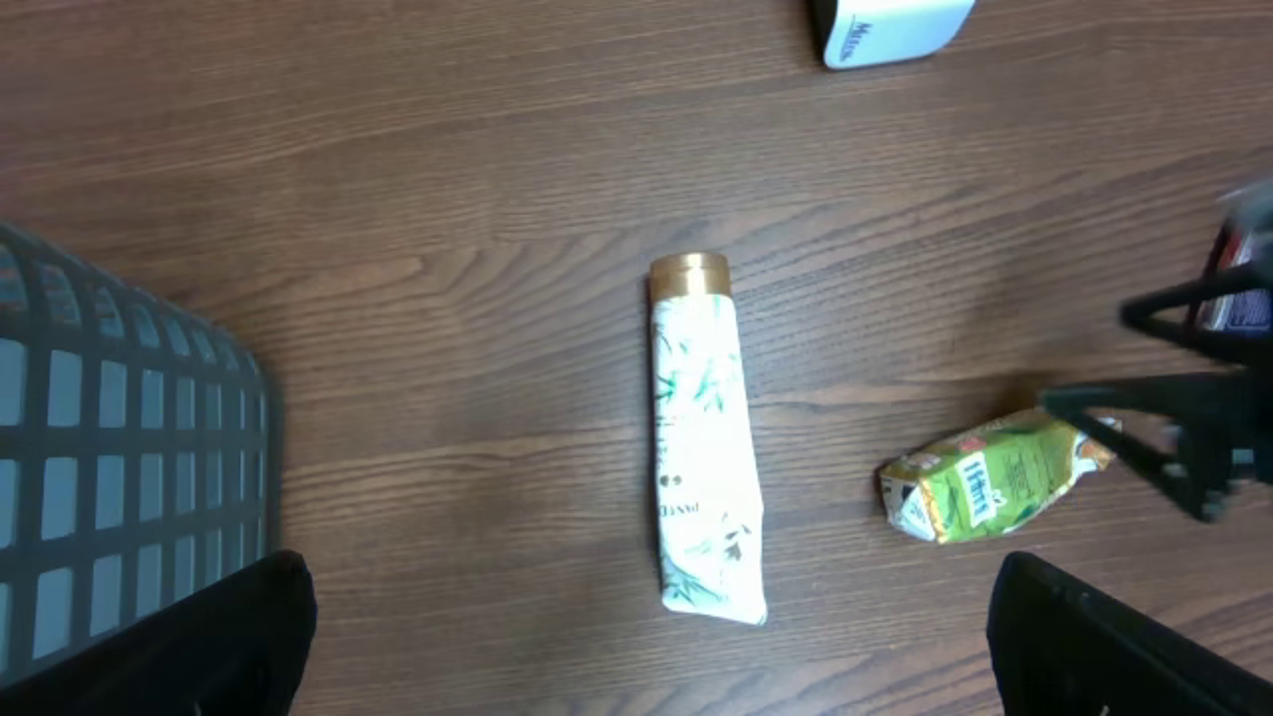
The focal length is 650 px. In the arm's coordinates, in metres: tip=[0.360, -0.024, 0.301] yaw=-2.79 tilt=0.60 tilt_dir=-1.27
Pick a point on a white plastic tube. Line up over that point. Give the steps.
White plastic tube: at (705, 456)
Going straight down, the gripper lands at: (620, 487)
Error right in the picture ~ 0.045 m
Error up in the picture ~ 0.019 m
Picture right, in the arm's axes = (cos(yaw), sin(yaw)) = (cos(-2.79), sin(-2.79)) = (-0.939, -0.344)
Picture up, in the arm's axes = (-sin(yaw), cos(yaw)) = (0.344, -0.939)
Move = error right * picture right + error up * picture up = 0.045 * (-0.939, -0.344) + 0.019 * (0.344, -0.939) = (-0.036, -0.033) m
Target = tip + move = (0.360, -0.024) + (-0.036, -0.033) = (0.324, -0.057) m
Distance to move = sqrt((-0.036)**2 + (-0.033)**2) = 0.049 m
Lined up already (within 0.02 m)? 0.049 >= 0.02, so no
